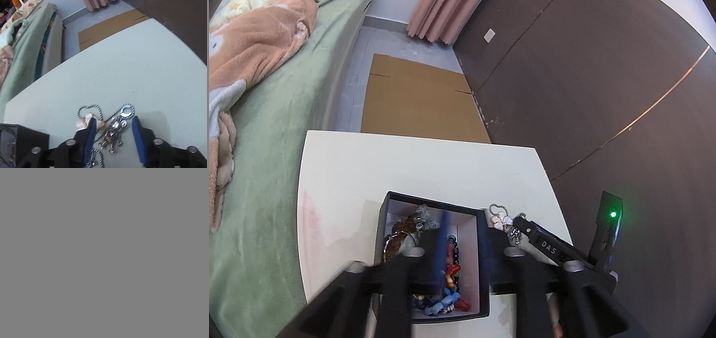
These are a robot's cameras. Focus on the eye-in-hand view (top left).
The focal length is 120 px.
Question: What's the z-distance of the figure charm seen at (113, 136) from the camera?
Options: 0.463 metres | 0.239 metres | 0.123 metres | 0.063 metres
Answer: 0.123 metres

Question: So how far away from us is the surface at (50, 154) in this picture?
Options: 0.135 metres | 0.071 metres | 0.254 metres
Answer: 0.071 metres

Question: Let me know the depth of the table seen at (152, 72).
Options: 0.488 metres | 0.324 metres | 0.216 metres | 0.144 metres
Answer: 0.144 metres

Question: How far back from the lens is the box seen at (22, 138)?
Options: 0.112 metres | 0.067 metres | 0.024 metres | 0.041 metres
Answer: 0.112 metres

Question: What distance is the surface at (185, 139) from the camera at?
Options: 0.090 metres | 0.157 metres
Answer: 0.090 metres

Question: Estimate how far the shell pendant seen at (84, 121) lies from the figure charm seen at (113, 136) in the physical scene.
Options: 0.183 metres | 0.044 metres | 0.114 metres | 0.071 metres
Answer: 0.044 metres

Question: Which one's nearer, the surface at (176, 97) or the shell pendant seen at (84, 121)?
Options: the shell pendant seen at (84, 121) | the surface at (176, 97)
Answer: the surface at (176, 97)

